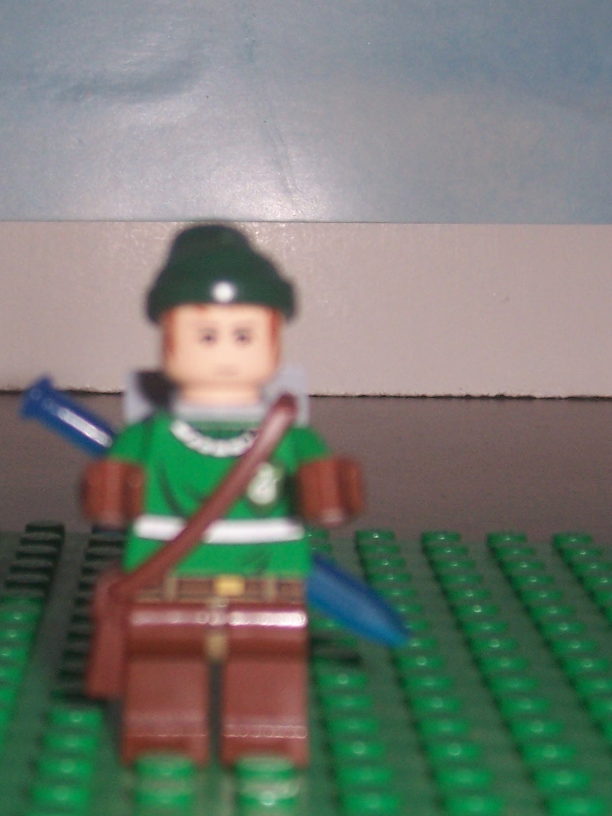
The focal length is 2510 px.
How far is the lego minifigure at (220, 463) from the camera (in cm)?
20.7
